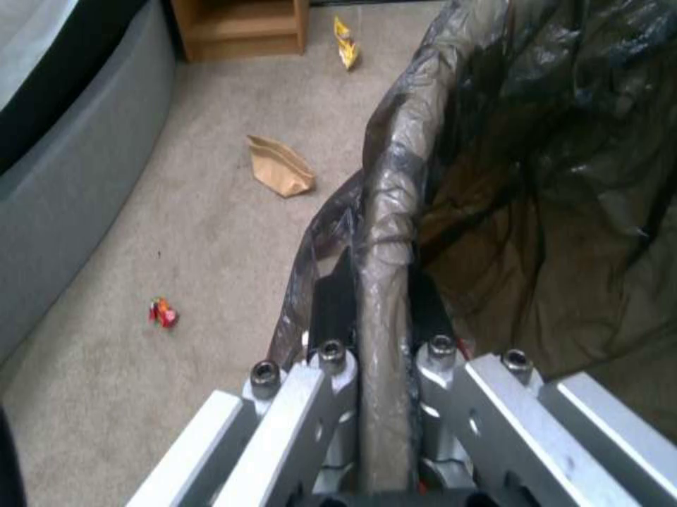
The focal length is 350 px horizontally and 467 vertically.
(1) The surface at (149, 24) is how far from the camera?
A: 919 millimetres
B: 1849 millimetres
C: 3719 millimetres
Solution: A: 919 millimetres
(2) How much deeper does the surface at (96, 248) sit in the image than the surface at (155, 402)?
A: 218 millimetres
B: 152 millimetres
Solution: B: 152 millimetres
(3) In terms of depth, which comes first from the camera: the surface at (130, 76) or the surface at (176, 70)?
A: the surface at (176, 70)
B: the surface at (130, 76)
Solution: B: the surface at (130, 76)
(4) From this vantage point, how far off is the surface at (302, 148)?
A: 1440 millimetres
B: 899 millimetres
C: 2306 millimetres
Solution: B: 899 millimetres
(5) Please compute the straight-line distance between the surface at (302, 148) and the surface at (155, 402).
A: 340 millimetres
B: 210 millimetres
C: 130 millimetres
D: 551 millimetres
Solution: D: 551 millimetres
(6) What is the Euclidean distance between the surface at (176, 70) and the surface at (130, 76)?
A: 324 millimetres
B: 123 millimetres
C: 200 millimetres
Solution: A: 324 millimetres
